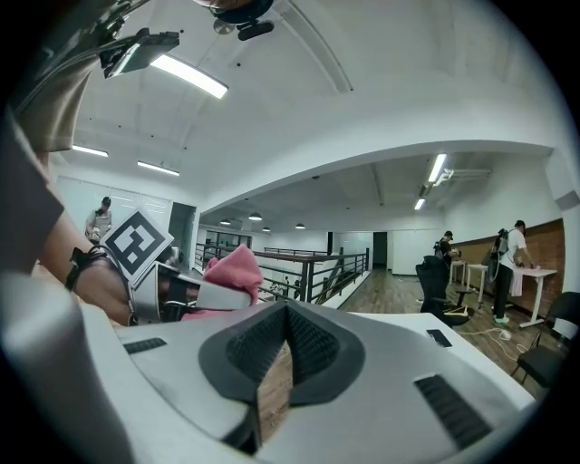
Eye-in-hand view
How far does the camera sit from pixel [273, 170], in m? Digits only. 2.182
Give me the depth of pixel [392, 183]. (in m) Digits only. 3.742
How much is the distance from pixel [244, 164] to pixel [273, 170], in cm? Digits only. 115.7
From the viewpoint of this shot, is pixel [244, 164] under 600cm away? Yep
